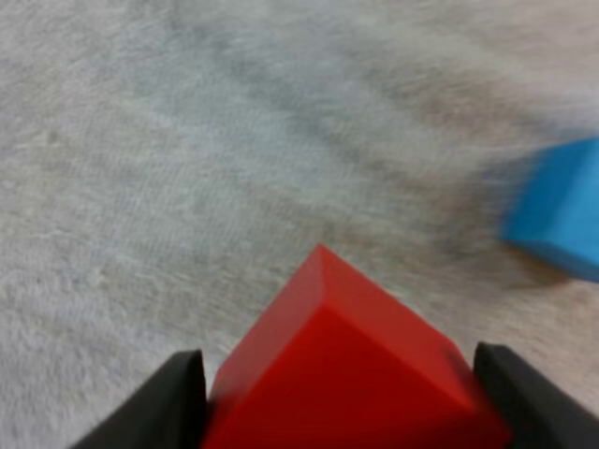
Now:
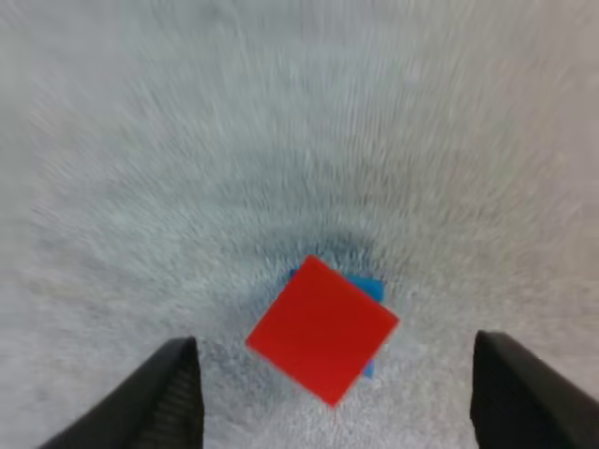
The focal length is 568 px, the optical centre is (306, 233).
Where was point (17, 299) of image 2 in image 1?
[201, 80]
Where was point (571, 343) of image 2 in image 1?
out of view
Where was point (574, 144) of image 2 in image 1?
out of view
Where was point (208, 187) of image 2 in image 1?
[479, 15]
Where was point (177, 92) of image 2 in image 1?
out of view
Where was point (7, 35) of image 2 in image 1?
out of view
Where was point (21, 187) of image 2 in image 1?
out of view
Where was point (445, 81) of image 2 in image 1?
out of view
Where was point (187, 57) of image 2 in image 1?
out of view
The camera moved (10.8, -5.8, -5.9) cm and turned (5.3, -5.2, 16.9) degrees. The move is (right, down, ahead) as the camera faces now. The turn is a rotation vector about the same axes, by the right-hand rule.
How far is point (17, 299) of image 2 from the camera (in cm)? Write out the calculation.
Match in image 1: (201, 80)
Lens distortion: small
Without the rotation = (201, 80) rotated by (-5.3, 5.2, -16.9) degrees = (223, 165)
Shift in x = 223 − 17 = 206 px
Pixels from centre = 223 − 306 = -83 px
Depth = (focal length × move right − pixels from centre × move ahead) ÷ shift = (568 × 10.8 − (-83) × (-5.9)) ÷ 206 = (6134.4 − 489.7) ÷ 206 = 5644.7 ÷ 206 = 27.4 cm
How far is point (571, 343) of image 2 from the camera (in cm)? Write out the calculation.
Match in image 1: out of view, so can't triangulate
Estimated depth ≈ 27.8 cm
